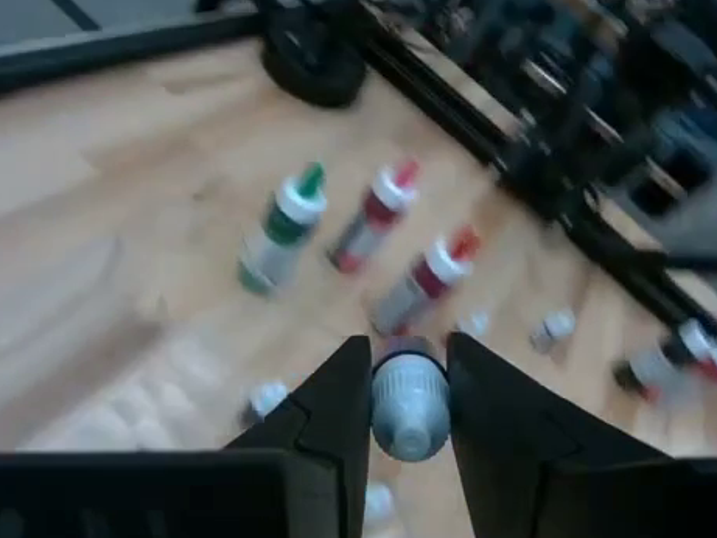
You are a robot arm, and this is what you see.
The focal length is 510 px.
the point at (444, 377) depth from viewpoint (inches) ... 4
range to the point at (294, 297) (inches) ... 16
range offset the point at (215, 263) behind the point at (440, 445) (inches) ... 11
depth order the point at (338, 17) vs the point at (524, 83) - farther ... point at (338, 17)
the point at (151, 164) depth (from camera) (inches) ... 16
